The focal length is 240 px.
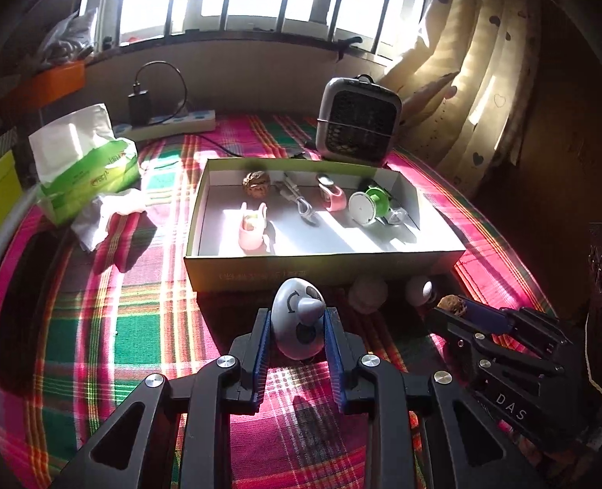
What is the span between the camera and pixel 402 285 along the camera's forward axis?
0.643 ft

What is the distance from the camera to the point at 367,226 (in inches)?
9.61

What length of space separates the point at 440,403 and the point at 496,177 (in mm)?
1063

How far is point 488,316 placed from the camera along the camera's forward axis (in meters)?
0.133

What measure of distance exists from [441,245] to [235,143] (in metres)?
0.324

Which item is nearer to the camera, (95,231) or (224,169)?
(95,231)

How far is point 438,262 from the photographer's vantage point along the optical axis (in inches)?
7.59

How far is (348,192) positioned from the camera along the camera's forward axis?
285 mm

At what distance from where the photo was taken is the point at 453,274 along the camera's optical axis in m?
0.219

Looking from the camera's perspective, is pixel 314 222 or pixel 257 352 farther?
pixel 314 222

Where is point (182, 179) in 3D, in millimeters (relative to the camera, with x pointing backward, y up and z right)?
(-256, 79, -141)

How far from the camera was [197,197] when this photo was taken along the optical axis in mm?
180

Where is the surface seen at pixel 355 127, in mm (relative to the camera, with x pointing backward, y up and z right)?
(-303, 165, 76)

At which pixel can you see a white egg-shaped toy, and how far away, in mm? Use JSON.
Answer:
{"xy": [296, 324], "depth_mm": 110}

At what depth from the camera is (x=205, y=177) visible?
21.5 centimetres

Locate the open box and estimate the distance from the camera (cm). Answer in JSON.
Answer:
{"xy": [324, 267], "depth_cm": 16.2}

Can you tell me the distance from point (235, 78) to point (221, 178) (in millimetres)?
402

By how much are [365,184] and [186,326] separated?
24.5 centimetres

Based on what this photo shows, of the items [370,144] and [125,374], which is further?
[370,144]
